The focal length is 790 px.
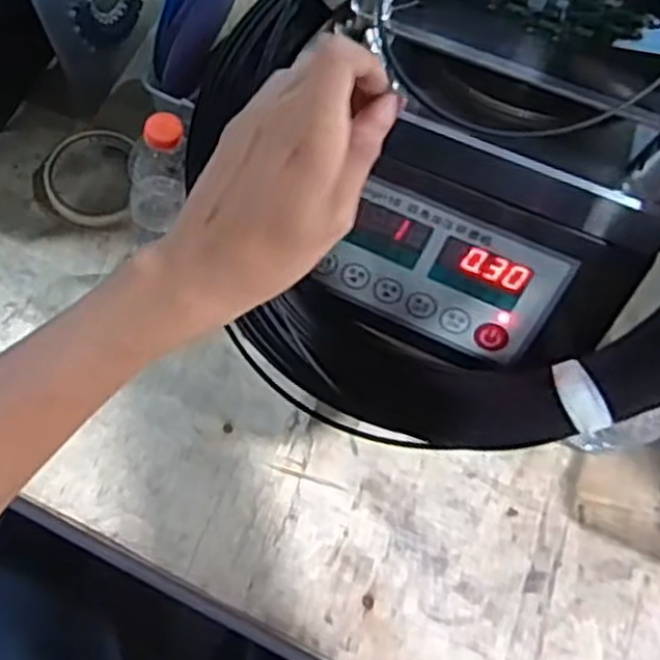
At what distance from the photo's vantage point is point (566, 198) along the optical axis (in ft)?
1.782

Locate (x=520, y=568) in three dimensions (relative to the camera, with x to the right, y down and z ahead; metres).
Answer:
(0.122, 0.155, 0.606)

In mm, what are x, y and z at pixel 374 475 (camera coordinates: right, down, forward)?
(26, 100, 606)

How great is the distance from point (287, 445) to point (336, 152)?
0.967ft

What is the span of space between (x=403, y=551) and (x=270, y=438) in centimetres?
11.5

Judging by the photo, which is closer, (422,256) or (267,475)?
(422,256)

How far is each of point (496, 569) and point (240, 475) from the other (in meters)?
0.183

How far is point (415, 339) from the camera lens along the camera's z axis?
0.533 m

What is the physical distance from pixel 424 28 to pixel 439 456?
1.060 ft

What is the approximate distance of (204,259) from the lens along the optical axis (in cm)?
36.3

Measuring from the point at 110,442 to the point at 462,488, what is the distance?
253mm

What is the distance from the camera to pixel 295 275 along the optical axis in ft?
1.264

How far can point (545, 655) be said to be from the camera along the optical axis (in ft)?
1.932

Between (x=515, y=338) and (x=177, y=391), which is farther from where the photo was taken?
(x=177, y=391)

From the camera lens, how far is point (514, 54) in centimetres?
42.9

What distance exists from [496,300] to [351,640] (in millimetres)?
242

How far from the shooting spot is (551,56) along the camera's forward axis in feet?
1.419

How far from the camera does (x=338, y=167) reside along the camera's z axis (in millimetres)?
361

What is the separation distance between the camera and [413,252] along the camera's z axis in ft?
1.647

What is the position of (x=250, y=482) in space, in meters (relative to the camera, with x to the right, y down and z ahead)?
(-0.060, 0.104, 0.583)
